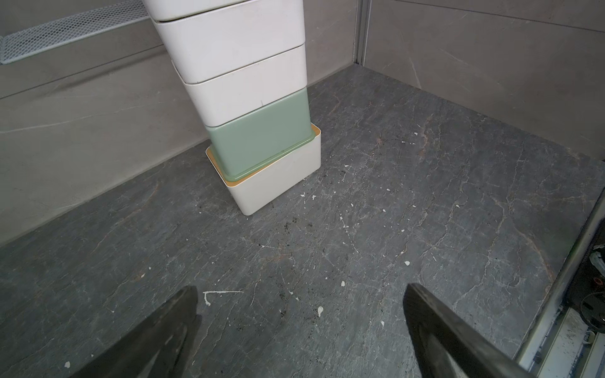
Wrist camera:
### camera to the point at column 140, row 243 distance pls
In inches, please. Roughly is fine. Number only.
17

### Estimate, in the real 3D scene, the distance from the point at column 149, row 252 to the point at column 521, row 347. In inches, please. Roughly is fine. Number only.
23

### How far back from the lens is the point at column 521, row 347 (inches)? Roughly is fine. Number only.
11

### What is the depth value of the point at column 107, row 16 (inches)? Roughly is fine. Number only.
16

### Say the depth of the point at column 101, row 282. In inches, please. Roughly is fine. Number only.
15

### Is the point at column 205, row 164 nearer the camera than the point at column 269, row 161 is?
no

